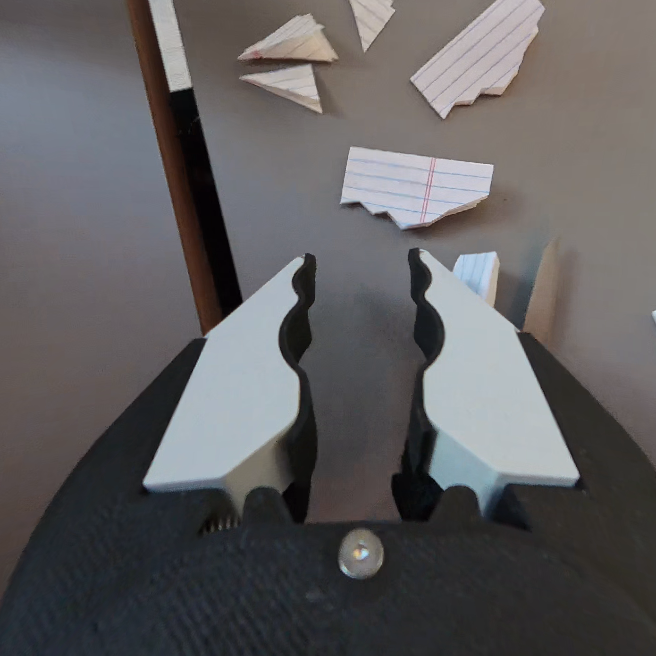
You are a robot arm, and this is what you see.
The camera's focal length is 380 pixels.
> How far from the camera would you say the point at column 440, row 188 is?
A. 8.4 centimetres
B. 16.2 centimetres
B.
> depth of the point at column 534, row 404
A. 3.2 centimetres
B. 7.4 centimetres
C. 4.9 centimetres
B.
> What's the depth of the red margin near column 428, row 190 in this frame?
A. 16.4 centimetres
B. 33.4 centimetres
A.
